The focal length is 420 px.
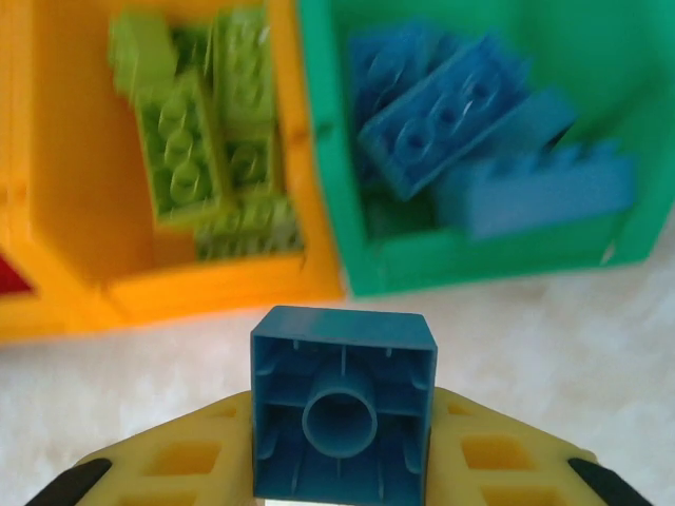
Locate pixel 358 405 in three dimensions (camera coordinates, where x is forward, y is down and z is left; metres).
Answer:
(0.082, 0.029, -0.004)

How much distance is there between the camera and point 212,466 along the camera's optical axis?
67mm

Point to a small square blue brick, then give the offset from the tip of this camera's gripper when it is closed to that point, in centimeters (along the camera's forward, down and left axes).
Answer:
(343, 412), offset (-1.1, -0.5, 0.0)

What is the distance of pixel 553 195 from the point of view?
143mm

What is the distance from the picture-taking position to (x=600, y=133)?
0.165 metres

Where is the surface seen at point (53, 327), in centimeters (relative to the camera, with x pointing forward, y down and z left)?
(20.2, 3.4, 14.0)

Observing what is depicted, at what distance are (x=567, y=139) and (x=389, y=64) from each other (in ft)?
0.275

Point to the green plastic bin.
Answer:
(475, 265)

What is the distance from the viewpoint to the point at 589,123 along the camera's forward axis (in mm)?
172

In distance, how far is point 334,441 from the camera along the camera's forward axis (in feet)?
0.251

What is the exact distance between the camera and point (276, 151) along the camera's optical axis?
0.672ft

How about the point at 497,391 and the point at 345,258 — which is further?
the point at 497,391

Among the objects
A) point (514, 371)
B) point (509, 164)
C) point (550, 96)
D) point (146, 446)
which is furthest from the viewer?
point (514, 371)

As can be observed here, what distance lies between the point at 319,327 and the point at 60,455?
23.4 centimetres

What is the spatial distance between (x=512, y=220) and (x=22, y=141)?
0.622 feet

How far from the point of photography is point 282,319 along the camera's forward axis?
0.082m

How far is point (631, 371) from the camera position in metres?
0.185

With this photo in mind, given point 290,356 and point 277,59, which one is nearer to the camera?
point 290,356
